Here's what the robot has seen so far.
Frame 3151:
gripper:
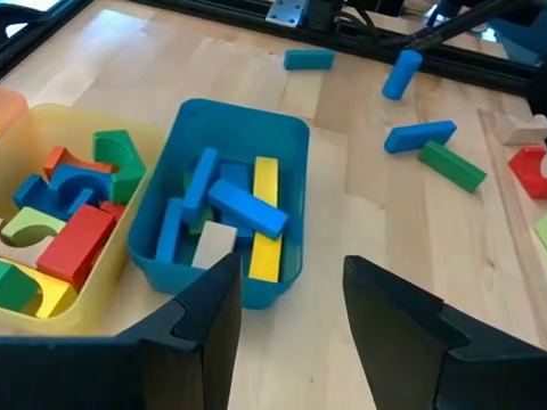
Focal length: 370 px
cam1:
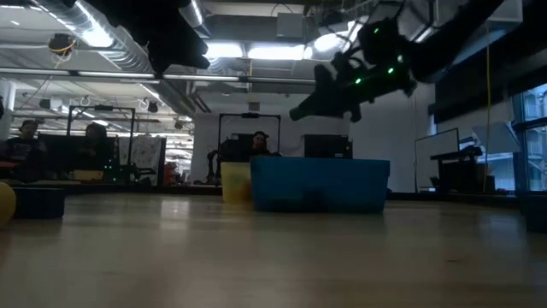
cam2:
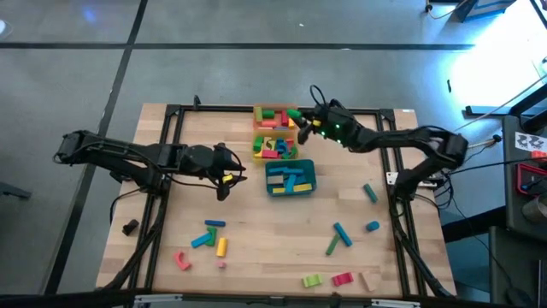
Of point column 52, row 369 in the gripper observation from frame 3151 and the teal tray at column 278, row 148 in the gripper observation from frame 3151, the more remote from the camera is the teal tray at column 278, row 148 in the gripper observation from frame 3151.
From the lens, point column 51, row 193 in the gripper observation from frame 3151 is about 12 inches away.
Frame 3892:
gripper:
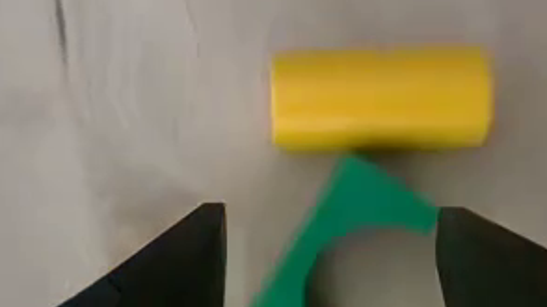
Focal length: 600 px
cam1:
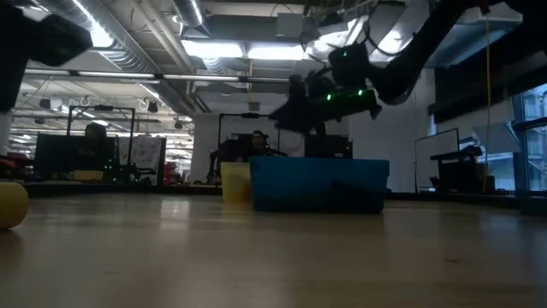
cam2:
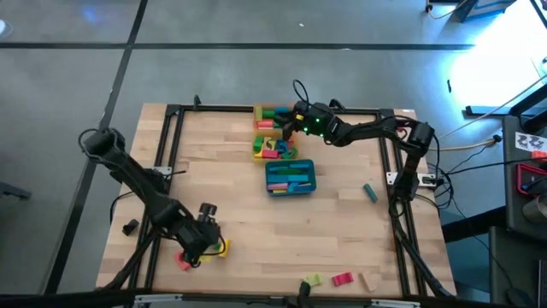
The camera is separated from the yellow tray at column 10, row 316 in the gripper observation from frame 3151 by 8 inches.
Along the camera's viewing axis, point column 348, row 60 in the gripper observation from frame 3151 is 23 inches out.
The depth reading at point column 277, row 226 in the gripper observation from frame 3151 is 13 inches.
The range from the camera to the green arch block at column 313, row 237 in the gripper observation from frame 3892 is 7 inches.
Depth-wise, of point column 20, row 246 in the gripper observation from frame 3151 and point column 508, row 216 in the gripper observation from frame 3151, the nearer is point column 20, row 246 in the gripper observation from frame 3151.
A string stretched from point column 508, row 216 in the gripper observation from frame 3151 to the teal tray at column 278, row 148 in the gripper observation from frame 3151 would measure 11 inches.
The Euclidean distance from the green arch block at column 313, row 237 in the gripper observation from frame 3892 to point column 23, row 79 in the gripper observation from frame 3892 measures 4 inches.
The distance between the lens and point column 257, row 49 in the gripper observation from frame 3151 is 22 inches.
